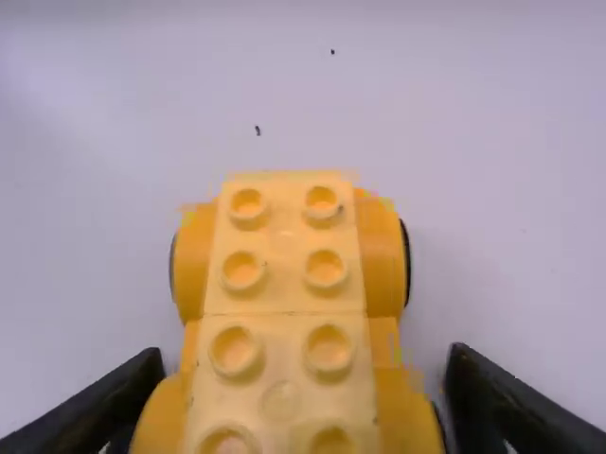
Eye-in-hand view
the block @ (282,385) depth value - 0.061m
